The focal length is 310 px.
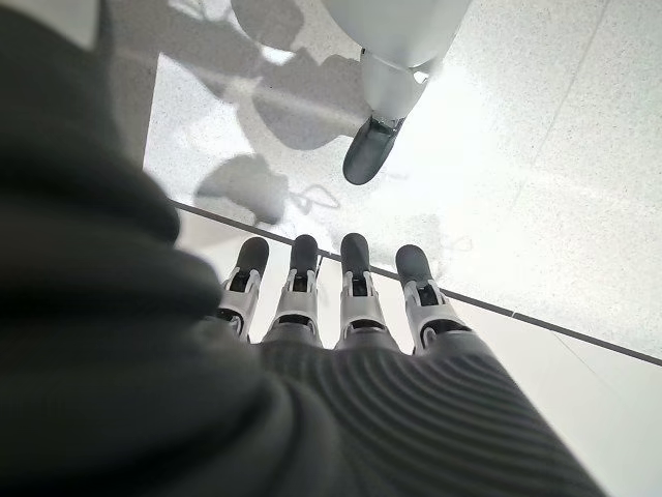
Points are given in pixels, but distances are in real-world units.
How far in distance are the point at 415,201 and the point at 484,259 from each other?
0.169 meters

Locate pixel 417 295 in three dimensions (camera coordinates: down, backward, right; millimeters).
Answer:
(16, -111, 41)

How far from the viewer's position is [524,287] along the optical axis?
574 millimetres

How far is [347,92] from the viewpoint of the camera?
1.718 ft

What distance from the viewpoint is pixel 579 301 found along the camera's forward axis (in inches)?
22.36

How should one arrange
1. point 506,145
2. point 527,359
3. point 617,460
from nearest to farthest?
point 617,460 → point 527,359 → point 506,145

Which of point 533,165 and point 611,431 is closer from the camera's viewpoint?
point 611,431

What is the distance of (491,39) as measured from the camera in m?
0.476

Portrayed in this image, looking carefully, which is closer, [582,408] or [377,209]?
[582,408]

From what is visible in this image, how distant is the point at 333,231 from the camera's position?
1.937ft

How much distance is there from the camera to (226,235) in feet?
1.586

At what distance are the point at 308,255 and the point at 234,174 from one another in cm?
47.5

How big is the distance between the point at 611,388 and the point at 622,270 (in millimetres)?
279

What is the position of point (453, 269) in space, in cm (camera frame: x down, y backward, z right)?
(3.5, -58.4, 28.2)

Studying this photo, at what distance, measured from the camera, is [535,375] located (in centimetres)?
36.4

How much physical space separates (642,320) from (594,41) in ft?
1.631

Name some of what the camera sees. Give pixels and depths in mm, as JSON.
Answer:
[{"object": "floor", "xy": [538, 136], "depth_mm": 505}]

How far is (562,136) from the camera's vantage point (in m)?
0.500
